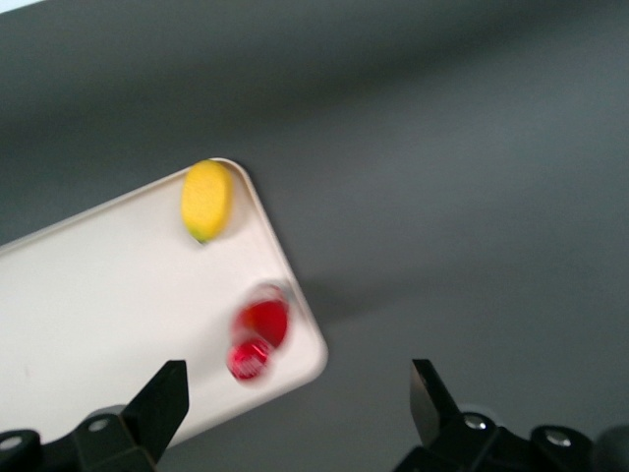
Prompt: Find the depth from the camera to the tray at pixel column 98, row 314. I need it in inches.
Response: The camera is 16.1 inches from the tray at pixel column 98, row 314.

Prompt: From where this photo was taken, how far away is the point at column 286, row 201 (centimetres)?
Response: It's roughly 42.3 centimetres from the lens.

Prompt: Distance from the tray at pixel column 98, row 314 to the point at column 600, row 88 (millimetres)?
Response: About 636 millimetres apart.

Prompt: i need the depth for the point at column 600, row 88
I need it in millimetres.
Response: Roughly 450 millimetres.

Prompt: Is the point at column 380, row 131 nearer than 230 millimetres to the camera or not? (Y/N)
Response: N

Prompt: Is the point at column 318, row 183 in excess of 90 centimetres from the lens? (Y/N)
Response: N

